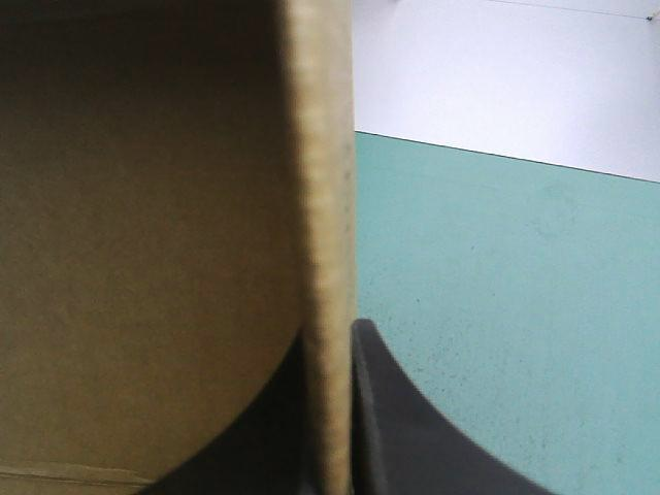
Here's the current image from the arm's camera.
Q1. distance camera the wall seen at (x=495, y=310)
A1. Maybe 0.510 meters.

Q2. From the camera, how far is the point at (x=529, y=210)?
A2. Close to 0.579 meters.

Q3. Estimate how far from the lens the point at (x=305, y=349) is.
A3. The camera is 0.102 meters from the point at (x=305, y=349).

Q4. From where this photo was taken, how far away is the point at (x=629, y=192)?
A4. 0.595 meters or so.

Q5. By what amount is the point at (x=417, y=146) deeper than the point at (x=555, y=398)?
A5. The point at (x=417, y=146) is 0.173 meters farther back.

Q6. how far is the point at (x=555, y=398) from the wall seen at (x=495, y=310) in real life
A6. Around 0.093 meters.

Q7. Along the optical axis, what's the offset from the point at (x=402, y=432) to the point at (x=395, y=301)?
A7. By about 0.442 meters.

